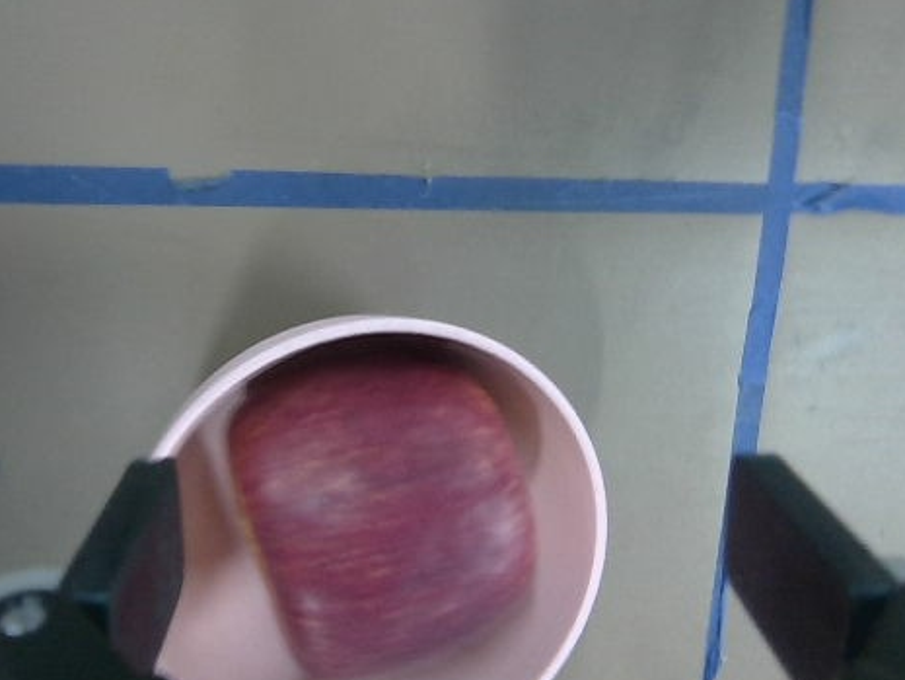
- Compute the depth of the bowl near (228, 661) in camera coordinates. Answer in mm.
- 260 mm
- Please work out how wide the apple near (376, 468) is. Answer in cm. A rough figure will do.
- 6 cm
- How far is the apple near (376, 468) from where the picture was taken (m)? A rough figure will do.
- 0.20 m
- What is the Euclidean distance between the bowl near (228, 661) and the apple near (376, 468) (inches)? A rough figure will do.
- 4 in
